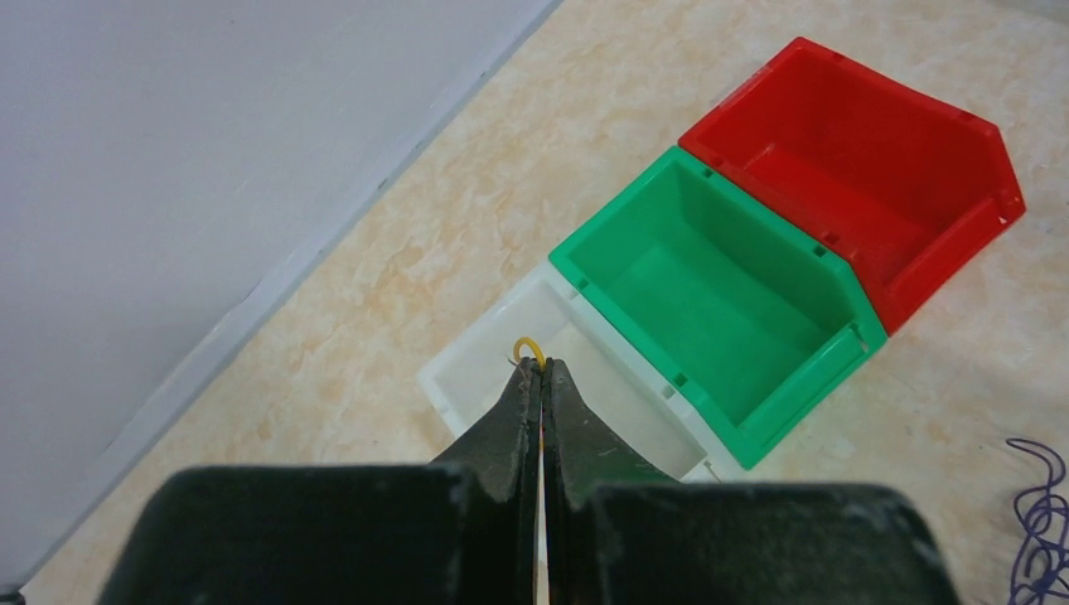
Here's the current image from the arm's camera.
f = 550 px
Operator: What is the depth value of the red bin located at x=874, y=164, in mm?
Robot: 390mm.
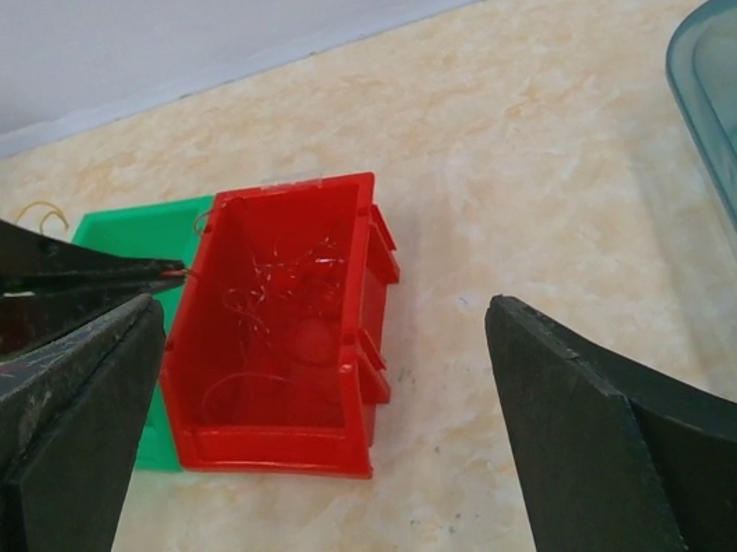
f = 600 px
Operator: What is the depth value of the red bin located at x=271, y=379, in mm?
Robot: 410mm.
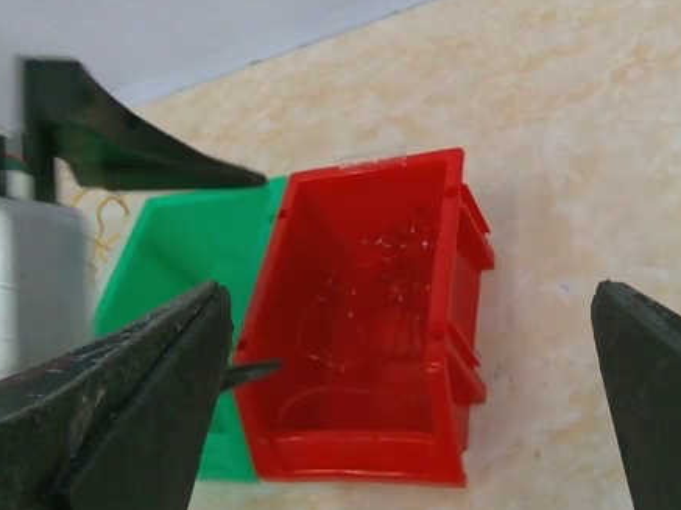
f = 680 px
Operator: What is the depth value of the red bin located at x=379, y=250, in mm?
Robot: 461mm.
